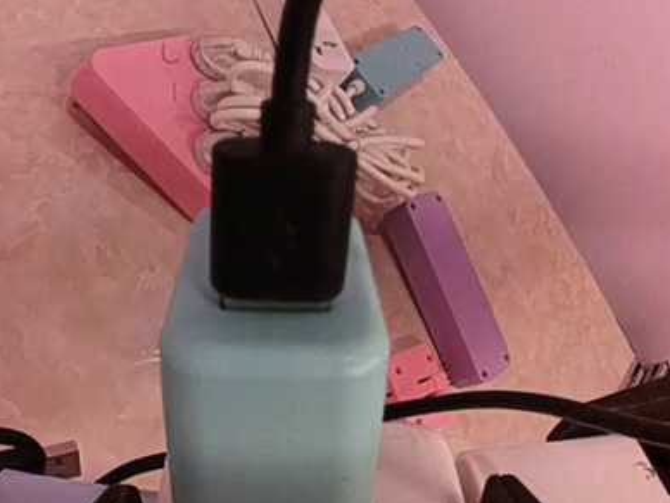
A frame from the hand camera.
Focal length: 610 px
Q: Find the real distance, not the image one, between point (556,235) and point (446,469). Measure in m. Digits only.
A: 0.637
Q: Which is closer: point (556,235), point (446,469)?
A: point (446,469)
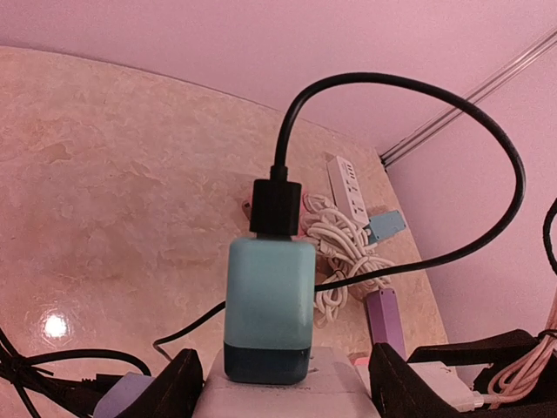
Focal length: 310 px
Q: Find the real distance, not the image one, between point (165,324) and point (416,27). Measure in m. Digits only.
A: 0.637
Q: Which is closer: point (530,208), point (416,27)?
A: point (416,27)
